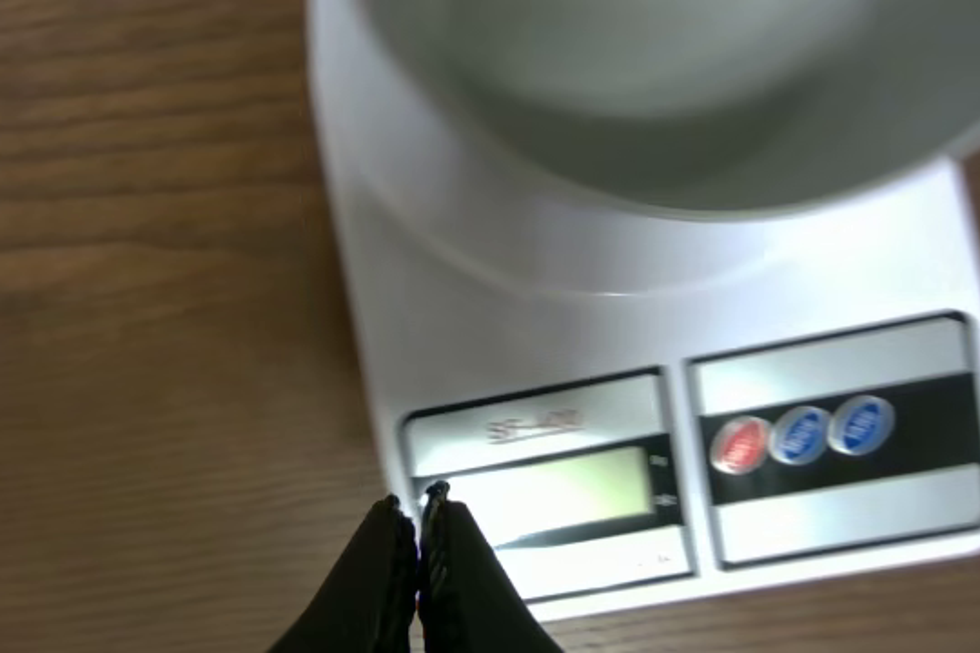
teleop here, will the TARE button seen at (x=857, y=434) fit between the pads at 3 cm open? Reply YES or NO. YES
